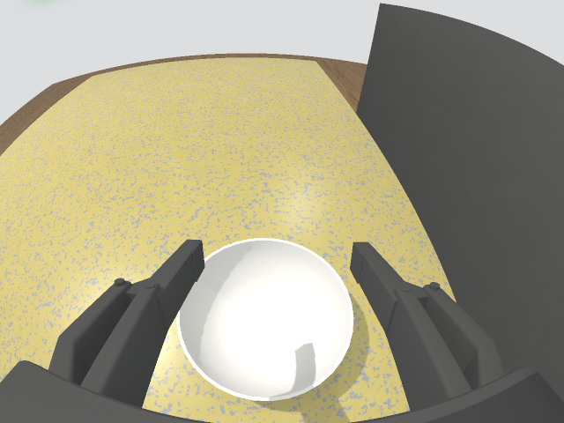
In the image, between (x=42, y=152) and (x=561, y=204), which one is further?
(x=42, y=152)

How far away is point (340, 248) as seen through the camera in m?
0.321

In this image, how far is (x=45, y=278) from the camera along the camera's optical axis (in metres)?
0.237

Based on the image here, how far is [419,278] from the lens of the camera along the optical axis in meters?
0.294

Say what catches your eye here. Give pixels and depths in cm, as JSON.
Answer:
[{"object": "bowl", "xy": [266, 320], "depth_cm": 24.6}]

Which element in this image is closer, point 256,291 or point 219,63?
point 256,291

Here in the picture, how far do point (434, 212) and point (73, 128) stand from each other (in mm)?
1074

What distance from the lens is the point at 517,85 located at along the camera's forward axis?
0.313 m

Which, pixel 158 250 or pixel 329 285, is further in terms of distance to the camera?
pixel 158 250

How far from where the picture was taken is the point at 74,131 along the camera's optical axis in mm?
502

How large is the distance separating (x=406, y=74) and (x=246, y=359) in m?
0.943

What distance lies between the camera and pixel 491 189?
1.431 feet

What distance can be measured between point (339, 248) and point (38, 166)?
67.7 centimetres

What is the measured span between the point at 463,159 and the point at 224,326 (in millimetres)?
648

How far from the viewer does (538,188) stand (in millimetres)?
305

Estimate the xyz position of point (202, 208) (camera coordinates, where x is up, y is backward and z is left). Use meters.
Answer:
(0.004, -0.351, 0.114)

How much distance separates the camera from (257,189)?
1.262 ft

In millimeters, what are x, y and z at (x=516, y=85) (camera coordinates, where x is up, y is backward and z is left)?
(260, -316, -486)
